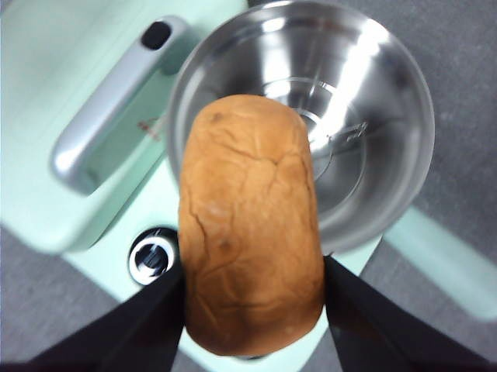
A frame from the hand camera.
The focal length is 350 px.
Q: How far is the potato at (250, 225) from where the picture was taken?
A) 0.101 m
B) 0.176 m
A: A)
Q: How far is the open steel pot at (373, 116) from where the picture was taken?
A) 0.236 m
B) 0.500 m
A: A)
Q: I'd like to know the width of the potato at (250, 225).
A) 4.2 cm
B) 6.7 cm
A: A)
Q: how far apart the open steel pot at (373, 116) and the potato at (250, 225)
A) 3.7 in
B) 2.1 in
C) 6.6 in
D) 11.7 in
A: C)
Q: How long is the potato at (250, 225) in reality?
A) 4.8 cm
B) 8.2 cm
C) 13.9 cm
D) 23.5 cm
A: B)
